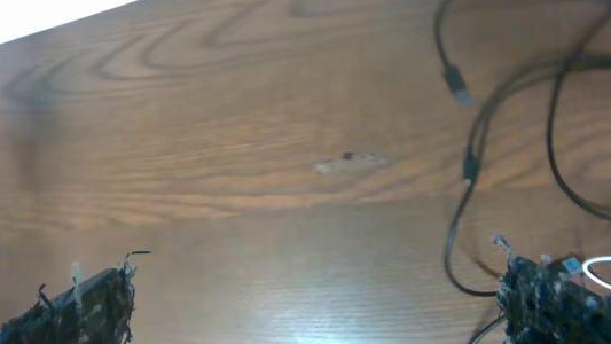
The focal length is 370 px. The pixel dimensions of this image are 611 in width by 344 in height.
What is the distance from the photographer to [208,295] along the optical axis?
454 mm

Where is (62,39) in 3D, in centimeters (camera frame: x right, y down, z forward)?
(-40.7, -22.2, 61.5)

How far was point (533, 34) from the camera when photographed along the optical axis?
0.388 metres

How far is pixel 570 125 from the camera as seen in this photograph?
1.193 feet

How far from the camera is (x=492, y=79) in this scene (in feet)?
1.292

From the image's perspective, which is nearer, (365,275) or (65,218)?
(365,275)

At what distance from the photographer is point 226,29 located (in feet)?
1.683

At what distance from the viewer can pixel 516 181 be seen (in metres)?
0.370

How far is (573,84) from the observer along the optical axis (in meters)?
0.369

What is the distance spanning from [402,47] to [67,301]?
0.426 m

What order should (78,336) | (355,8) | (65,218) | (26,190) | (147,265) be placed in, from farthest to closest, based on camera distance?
(26,190)
(65,218)
(147,265)
(355,8)
(78,336)

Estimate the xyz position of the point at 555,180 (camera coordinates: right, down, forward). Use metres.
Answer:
(0.243, 0.008, 0.359)

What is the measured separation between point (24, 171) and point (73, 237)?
159 millimetres

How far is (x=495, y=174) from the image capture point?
0.377 metres

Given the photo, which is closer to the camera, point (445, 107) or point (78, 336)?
point (78, 336)

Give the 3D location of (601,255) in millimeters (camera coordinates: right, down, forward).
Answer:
(271, 76, 338)

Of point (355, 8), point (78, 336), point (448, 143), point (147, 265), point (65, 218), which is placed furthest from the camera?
point (65, 218)

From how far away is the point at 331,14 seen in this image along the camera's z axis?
1.530 feet

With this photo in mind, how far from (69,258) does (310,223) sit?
36.4 cm

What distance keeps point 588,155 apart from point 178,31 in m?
0.531

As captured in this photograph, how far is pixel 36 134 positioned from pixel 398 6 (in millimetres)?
585

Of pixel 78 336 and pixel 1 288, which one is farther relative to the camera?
pixel 1 288

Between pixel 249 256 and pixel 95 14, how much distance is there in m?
0.479
